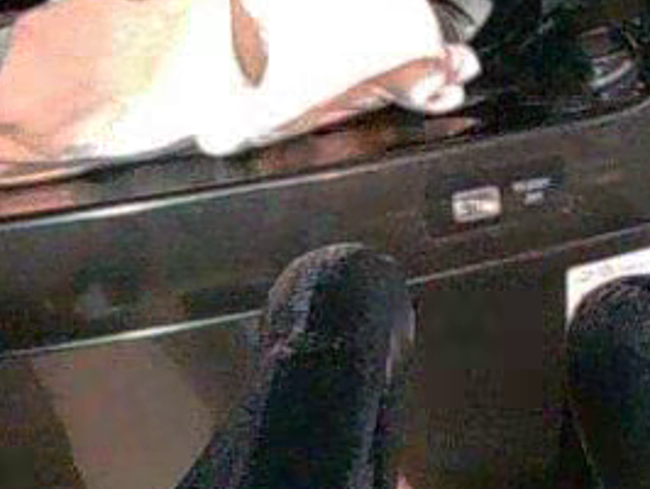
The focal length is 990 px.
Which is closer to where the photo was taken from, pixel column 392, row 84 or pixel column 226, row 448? pixel column 226, row 448
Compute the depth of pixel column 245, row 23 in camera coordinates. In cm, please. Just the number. 39.5
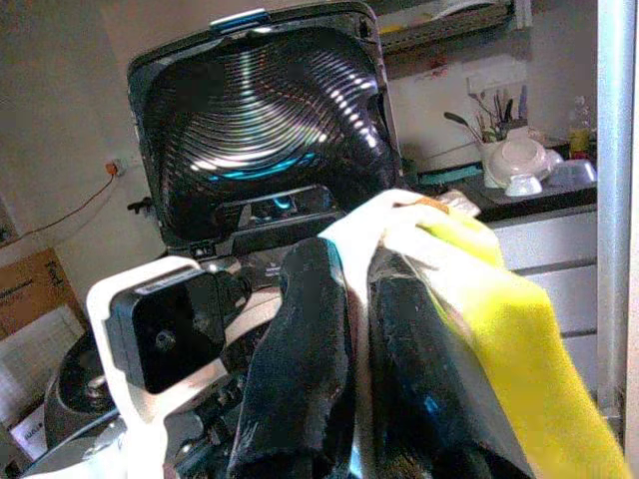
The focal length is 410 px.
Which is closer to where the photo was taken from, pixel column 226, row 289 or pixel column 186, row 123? pixel column 226, row 289
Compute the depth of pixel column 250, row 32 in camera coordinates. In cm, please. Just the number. 63.7
